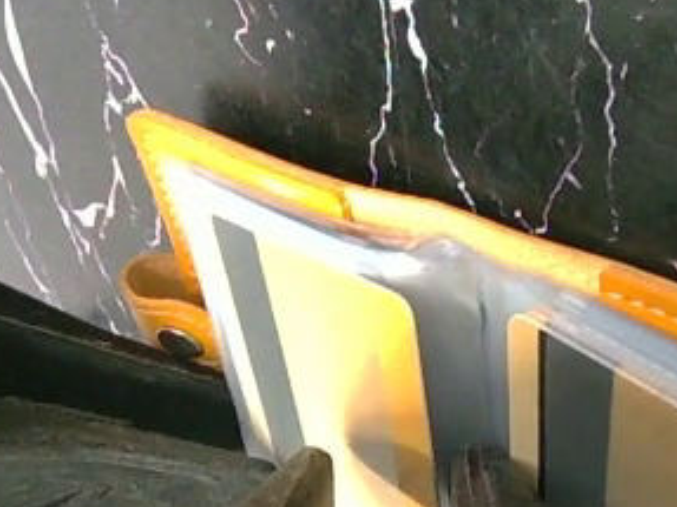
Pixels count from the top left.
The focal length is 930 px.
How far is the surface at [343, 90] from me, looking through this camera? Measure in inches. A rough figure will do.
Approximately 5 in.

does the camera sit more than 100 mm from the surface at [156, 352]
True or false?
True

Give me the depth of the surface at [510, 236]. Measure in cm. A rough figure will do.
It's 12 cm away.

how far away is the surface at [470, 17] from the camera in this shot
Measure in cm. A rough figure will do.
Its depth is about 11 cm.

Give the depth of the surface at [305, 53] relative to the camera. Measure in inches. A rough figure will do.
The depth is 6 in.

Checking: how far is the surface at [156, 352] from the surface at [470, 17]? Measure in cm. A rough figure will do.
Roughly 11 cm in a straight line.

